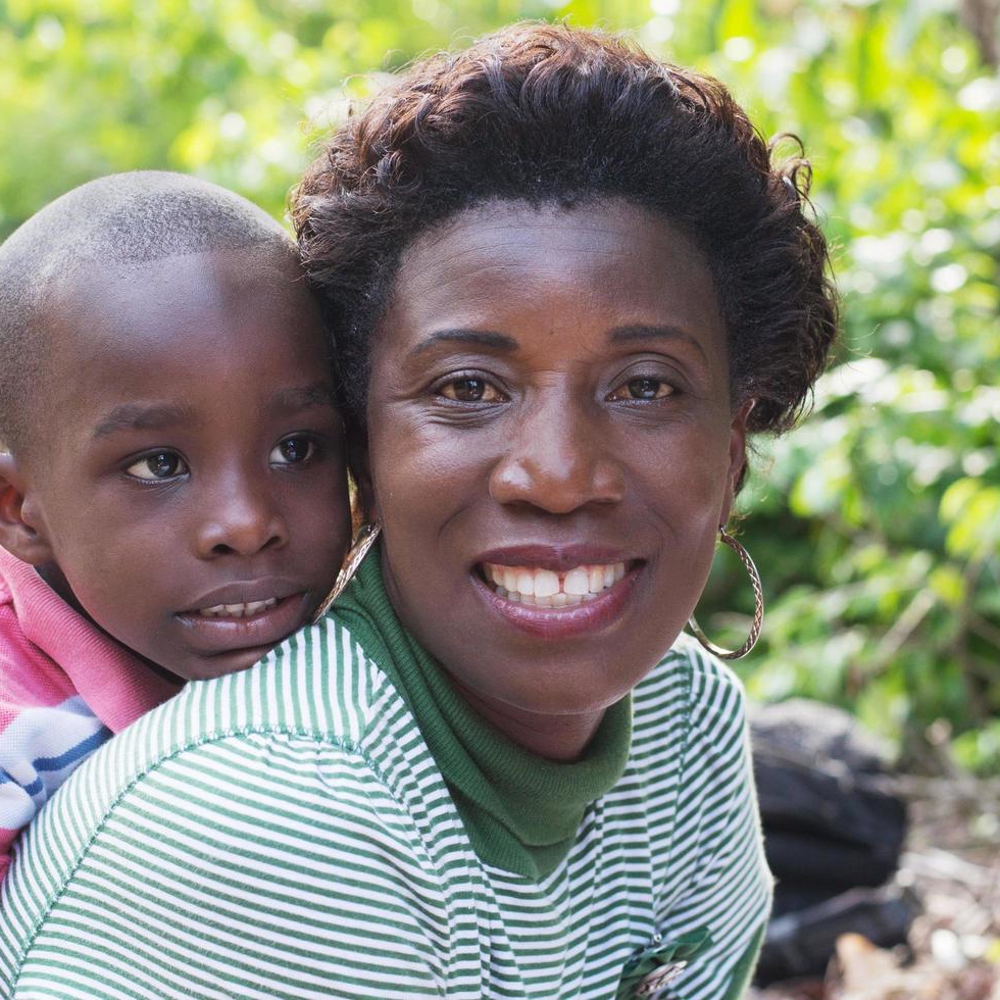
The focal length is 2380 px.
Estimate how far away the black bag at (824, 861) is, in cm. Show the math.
Opposite edges: (817, 702), (822, 977)
Physical size ≈ 16.3 cm
Size in the image = √((822 − 817)² + (977 − 702)²) = 275 px
Depth = focal length × physical size ÷ size in the image = 2380 × 16.3 ÷ 275 = 141.1 cm
